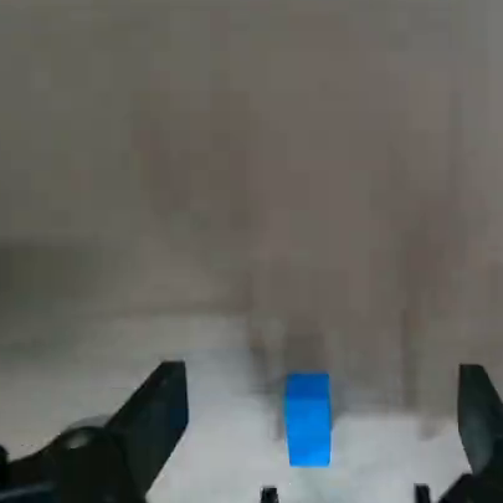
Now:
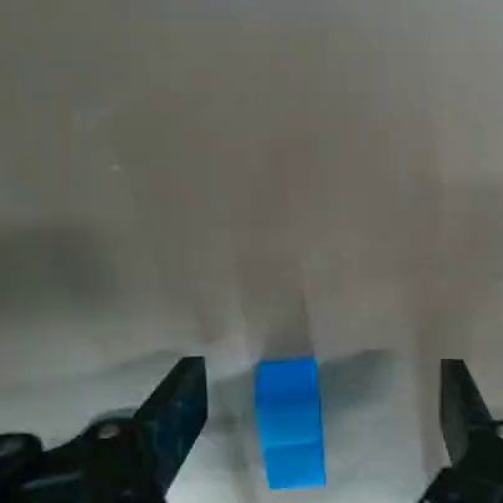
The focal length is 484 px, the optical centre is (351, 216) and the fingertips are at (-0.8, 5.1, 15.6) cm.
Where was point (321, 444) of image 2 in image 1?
[331, 435]
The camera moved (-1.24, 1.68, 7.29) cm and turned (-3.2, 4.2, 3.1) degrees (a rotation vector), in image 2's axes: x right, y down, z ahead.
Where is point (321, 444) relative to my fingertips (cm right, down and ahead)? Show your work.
Match in image 1: (331, 435)
Lens distortion: small
Without the rotation = (331, 435) rotated by (3.2, -4.2, -3.1) degrees = (307, 406)
Disparity in y = 406 − 444 = -38 px
Pixels from centre = 406 − 216 = 190 px
Depth = (focal length × move down − pixels from centre × move ahead) ÷ disparity = (484 × 1.68 − 190 × 7.29) ÷ (-38) = (813.12 − 1385.1) ÷ (-38) = -571.98 ÷ (-38) = 15.1 cm
Right of the camera = (x − centre x) × depth ÷ focal length = (321 − 351) × 15.1 ÷ 484 = -0.9 cm
Down from the camera = (y − centre y) × depth ÷ focal length = (444 − 216) × 15.1 ÷ 484 = 7.1 cm
Offset = (right, down, depth) − fingertips = (-0.9, 7.1, 15.1) − (-0.8, 5.1, 15.6) = (-0.1, 2.0, -0.5) cm
Would the fingertips close on that exact spot? no
